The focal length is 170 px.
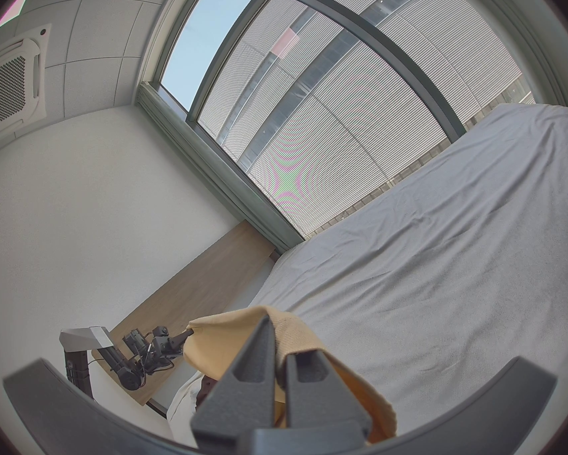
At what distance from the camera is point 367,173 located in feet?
3.61

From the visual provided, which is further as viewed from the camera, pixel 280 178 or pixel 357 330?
pixel 280 178

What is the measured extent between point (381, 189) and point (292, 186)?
2.232 ft

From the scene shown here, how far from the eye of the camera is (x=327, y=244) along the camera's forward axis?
101.0cm

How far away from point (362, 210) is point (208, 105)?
1.64 metres

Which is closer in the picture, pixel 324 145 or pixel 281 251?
pixel 324 145

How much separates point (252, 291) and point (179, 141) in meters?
1.51

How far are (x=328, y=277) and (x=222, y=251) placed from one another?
891 millimetres

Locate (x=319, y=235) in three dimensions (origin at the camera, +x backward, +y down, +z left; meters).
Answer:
(-1.266, 0.058, -0.261)

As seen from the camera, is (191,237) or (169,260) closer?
(169,260)

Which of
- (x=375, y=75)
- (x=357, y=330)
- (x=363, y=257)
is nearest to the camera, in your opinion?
(x=357, y=330)

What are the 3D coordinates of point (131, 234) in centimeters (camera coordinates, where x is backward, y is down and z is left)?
(-93.1, 5.1, 104.1)

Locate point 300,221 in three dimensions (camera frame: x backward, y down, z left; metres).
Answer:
(-1.513, -0.054, -0.143)

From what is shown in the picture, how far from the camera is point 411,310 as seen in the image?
30.4cm

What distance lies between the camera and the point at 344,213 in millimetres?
1307

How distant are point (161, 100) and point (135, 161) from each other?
726 millimetres

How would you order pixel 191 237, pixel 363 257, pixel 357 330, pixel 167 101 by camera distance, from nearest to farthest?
pixel 357 330 < pixel 363 257 < pixel 191 237 < pixel 167 101

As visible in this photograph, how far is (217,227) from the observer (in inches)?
56.29

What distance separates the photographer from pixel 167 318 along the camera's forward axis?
81.1 cm

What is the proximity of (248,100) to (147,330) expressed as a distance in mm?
1732

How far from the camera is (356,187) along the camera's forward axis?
1.18 metres

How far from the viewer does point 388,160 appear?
1000 mm

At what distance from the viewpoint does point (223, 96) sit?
4.091 feet
